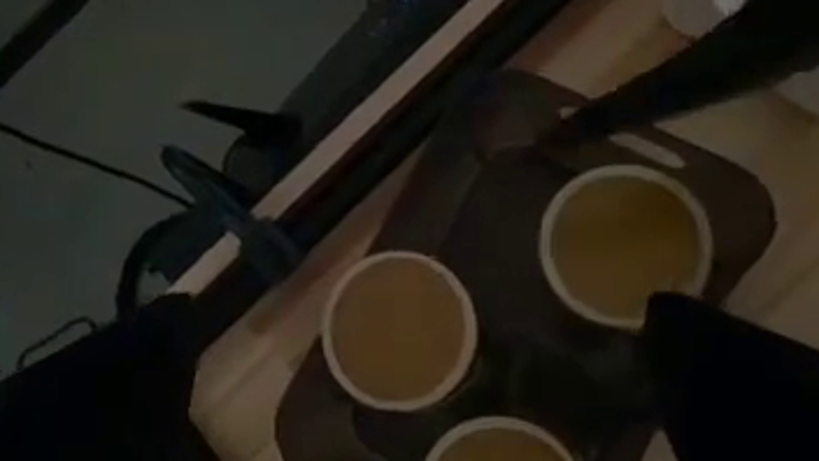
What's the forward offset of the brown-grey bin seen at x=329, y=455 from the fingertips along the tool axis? Ignoring sideways offset, the brown-grey bin seen at x=329, y=455 is ahead of the fingertips along the gripper's pointing direction by 18.6 cm.
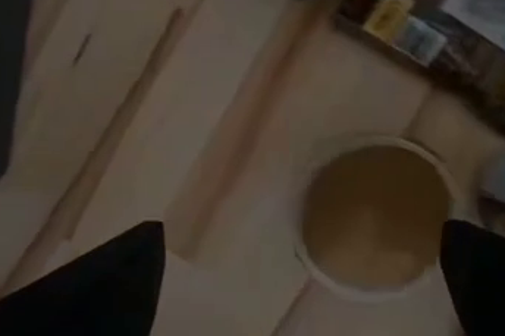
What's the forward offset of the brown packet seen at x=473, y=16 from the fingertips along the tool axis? Ignoring sideways offset, the brown packet seen at x=473, y=16 is ahead of the fingertips along the gripper's pointing direction by 15.8 cm.
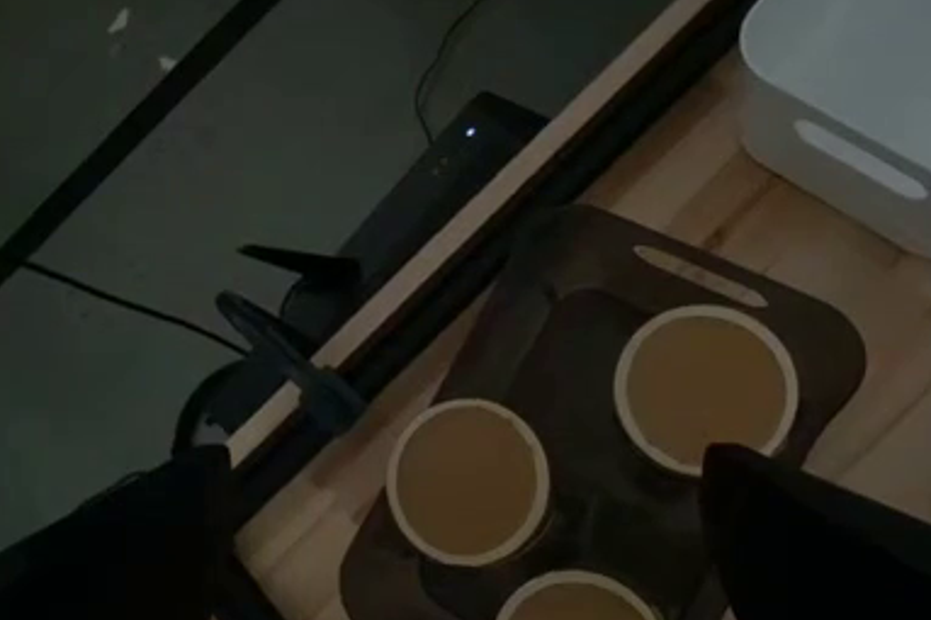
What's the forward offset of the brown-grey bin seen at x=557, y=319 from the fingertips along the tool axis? Ignoring sideways offset, the brown-grey bin seen at x=557, y=319 is ahead of the fingertips along the gripper's pointing direction by 27.6 cm.
